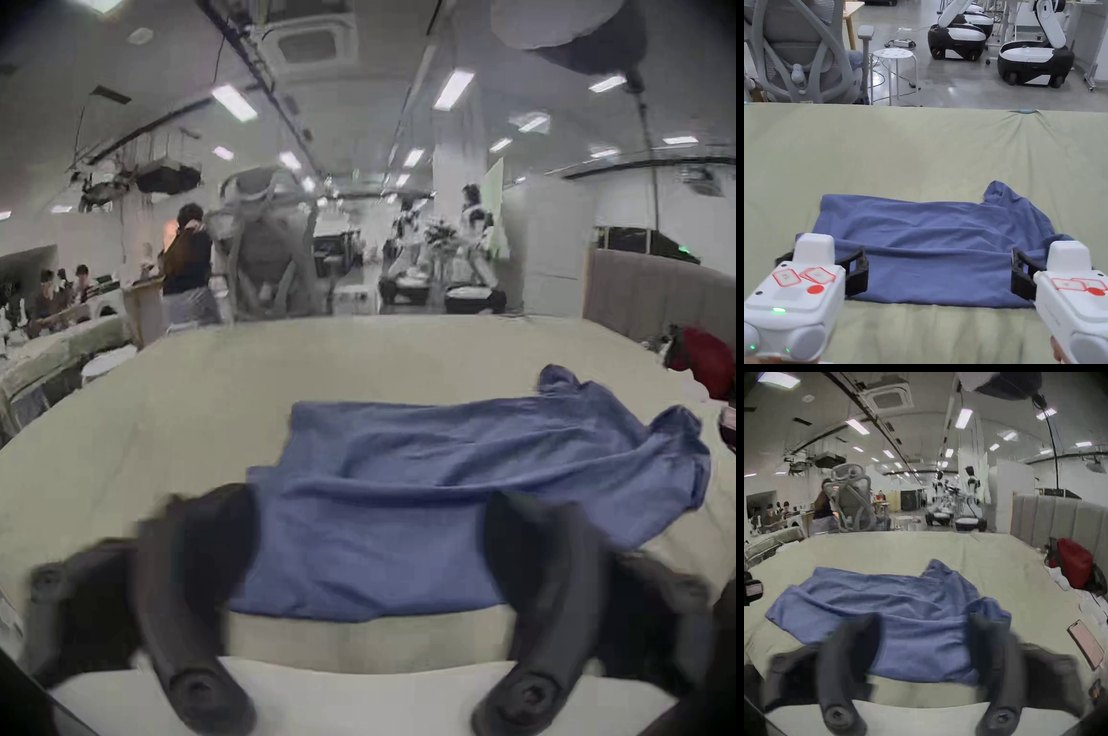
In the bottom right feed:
Under 0.072 meters from the camera, pixel 896,666? Write 1 for yes and 0 for no.
0

What's the camera's distance to pixel 853,616? No need to be exact.
0.3 meters from the camera.

How far does pixel 896,666 sit from pixel 906,498? No need to be exact.
Just about 7.2 meters.

Determine whether pixel 897,502 is positioned at a distance of less than 3.2 meters from the camera. Write 1 for yes and 0 for no.
0

Pixel 906,498 or pixel 807,521, farther from camera?
Pixel 906,498 is the farther one.

Estimate how far from the lens pixel 921,497 is. No need to be exact.
That's 6.6 meters.

Range to pixel 1034,484? No need to be exact.
Roughly 2.2 meters.

